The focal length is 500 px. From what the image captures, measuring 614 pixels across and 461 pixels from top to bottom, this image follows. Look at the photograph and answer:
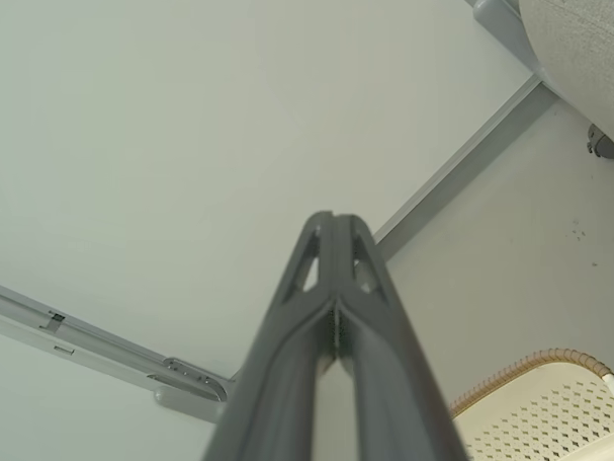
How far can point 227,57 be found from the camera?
2.475ft

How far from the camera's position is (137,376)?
3.395ft

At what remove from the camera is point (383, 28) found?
2.402 ft

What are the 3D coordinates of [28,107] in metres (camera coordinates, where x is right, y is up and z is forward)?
(-0.454, 0.199, 0.796)

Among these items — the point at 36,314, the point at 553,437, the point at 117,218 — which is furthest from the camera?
the point at 36,314

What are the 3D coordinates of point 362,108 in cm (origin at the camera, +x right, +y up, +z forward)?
(9.1, 20.2, 80.8)

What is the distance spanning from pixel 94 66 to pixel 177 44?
0.137m

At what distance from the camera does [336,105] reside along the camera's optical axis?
2.636 feet

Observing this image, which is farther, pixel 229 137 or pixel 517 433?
pixel 229 137

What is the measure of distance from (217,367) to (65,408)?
13.60 inches

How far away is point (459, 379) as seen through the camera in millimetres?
726

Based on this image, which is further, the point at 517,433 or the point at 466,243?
the point at 466,243

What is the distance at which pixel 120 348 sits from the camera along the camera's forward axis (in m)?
1.099

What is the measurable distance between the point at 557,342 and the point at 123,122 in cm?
72.0

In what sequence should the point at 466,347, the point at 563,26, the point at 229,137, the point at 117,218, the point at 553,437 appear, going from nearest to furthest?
the point at 563,26, the point at 553,437, the point at 466,347, the point at 229,137, the point at 117,218

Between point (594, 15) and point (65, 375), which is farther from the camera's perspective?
point (65, 375)

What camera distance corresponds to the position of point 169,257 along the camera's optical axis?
98.2cm

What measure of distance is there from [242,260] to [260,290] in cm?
7.9

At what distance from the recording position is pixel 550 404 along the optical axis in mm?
485

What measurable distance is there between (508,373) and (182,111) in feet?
2.007

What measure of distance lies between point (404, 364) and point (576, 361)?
0.413 meters

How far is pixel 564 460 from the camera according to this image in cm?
52.4

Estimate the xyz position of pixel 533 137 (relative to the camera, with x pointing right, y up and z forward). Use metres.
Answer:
(0.383, 0.157, 0.820)
